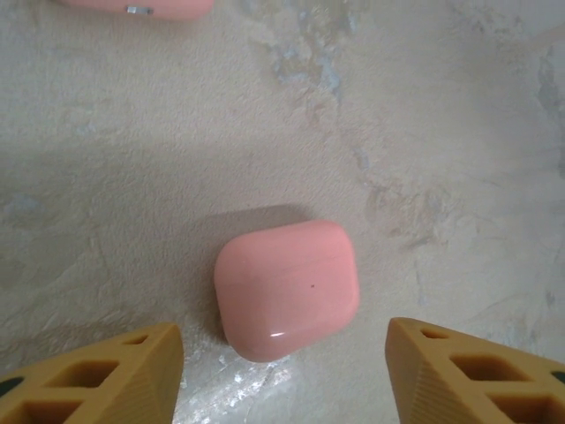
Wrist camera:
(1) point column 464, row 61 further from lens than point column 424, row 130
(a) Yes
(b) No
Solution: a
(2) Estimate the real-world distance between point column 100, row 139 and point column 464, row 61.
(a) 5 in
(b) 11 in
(c) 3 in
(d) 1 in
Solution: b
(3) Estimate the depth separation of point column 175, row 42 relative to point column 410, row 382.
(a) 2 in
(b) 4 in
Solution: a
(4) Would you say point column 100, row 139 sits under 7 in away from the camera?
(a) No
(b) Yes
Solution: b
(5) Is it point column 489, row 258 or point column 236, row 247 that's farther from the camera?
(a) point column 489, row 258
(b) point column 236, row 247
Solution: a
